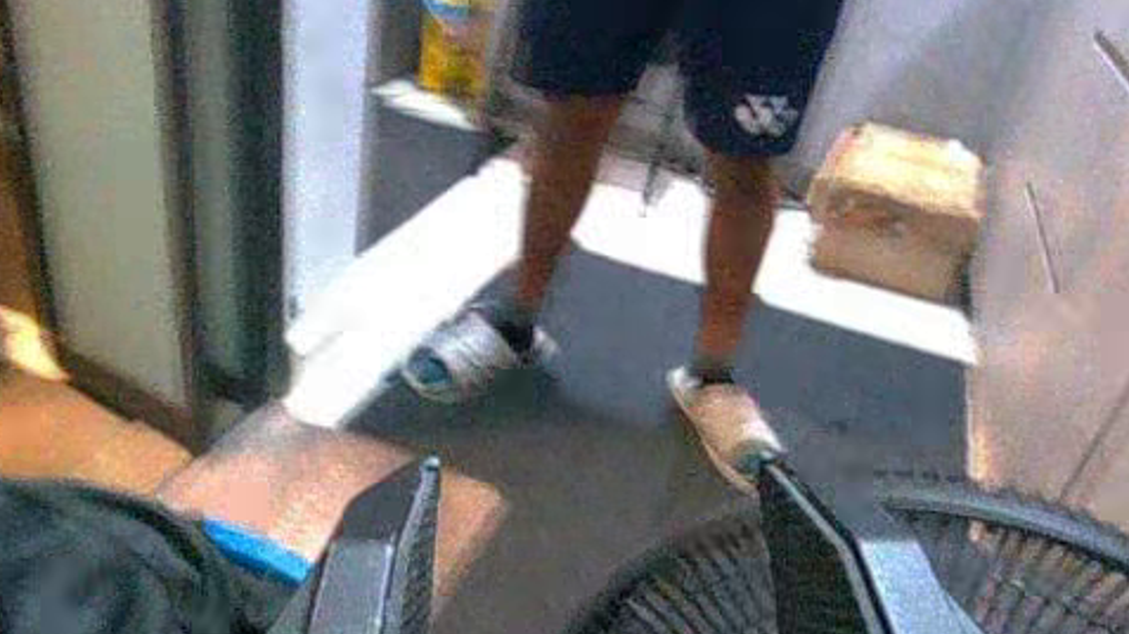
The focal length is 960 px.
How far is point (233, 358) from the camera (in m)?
1.309
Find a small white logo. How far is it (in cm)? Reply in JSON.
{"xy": [760, 114], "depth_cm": 114.7}
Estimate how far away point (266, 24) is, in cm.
108.6
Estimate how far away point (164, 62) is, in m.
1.008
